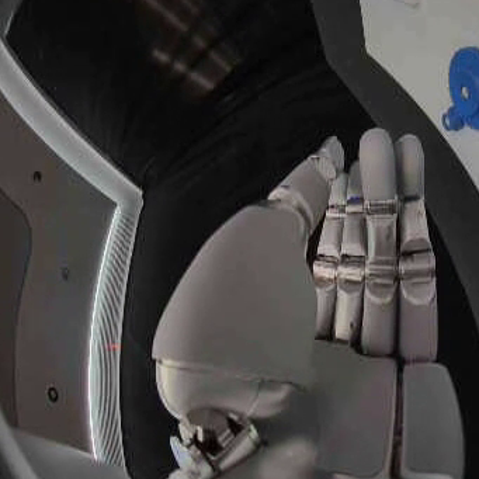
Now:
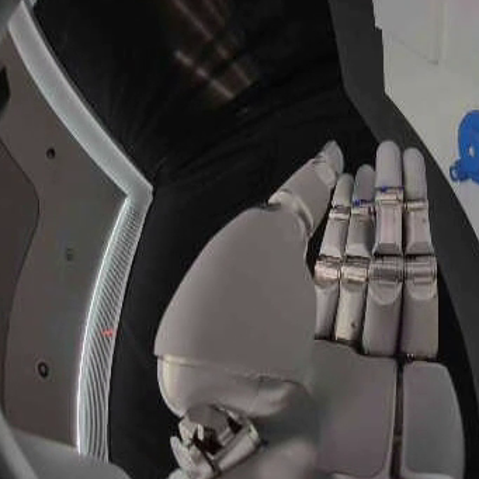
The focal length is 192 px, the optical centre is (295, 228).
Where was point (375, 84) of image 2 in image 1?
[356, 48]
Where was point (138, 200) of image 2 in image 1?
[128, 206]
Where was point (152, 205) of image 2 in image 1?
[143, 210]
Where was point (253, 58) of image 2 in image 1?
[231, 44]
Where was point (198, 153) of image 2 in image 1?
[185, 150]
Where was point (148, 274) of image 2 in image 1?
[145, 280]
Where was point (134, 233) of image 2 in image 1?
[128, 241]
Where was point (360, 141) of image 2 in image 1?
[346, 110]
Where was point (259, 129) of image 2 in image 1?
[243, 116]
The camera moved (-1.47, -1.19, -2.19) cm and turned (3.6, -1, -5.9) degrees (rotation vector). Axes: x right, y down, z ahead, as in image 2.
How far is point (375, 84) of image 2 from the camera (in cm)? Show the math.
Match in image 1: (356, 48)
Lens distortion: too large to triangulate
Depth ≈ 37.0 cm
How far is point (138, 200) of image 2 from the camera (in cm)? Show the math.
Match in image 1: (128, 206)
Lens distortion: too large to triangulate
Depth ≈ 132.1 cm
